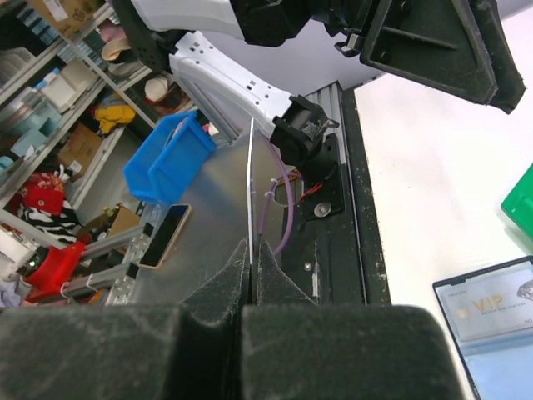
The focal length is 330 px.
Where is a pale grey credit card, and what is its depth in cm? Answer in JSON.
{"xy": [493, 306], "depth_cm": 32.3}
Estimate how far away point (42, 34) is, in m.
2.228
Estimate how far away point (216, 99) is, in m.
0.798
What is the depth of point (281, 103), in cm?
49.3
